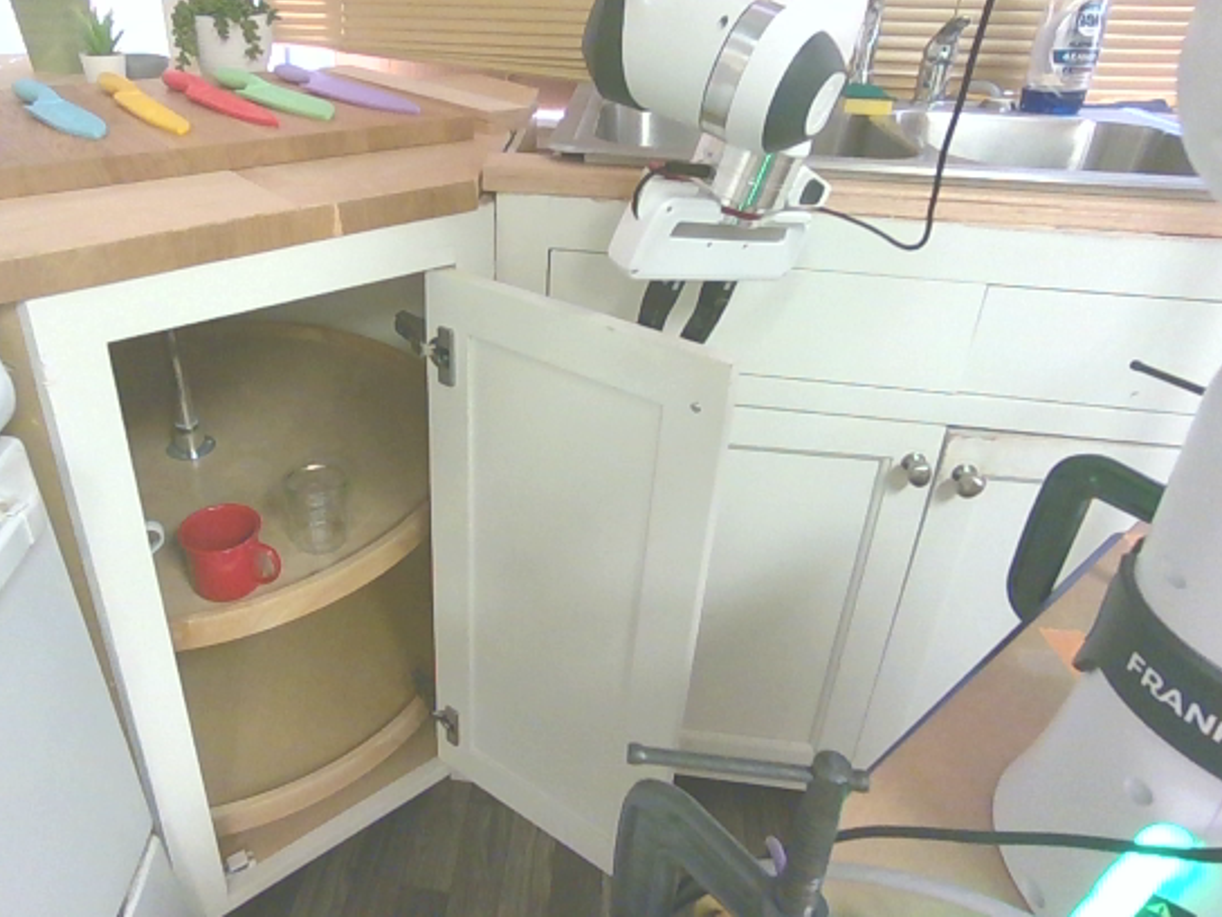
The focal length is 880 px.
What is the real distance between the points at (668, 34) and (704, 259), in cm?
20.7
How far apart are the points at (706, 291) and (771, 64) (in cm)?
26.5
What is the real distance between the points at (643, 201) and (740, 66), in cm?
13.9
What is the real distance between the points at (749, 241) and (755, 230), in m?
0.01
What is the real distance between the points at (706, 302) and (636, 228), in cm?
14.4
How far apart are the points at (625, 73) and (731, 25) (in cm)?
7.6
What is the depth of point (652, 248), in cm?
69.8
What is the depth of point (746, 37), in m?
0.57
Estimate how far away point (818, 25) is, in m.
0.57
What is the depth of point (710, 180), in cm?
69.7
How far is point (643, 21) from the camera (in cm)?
58.9
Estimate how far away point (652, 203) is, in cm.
68.0
